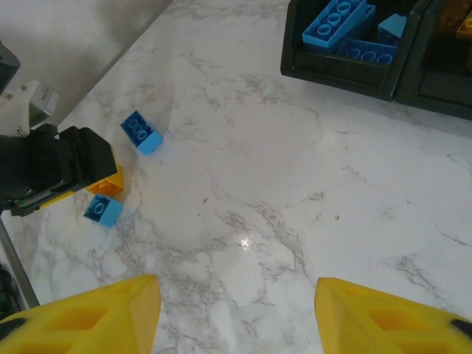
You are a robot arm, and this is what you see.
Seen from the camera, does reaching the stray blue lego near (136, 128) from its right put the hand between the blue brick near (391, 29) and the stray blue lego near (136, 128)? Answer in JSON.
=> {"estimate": "yes"}
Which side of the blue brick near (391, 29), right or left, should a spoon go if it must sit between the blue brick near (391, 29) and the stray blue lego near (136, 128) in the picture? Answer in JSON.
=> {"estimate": "left"}
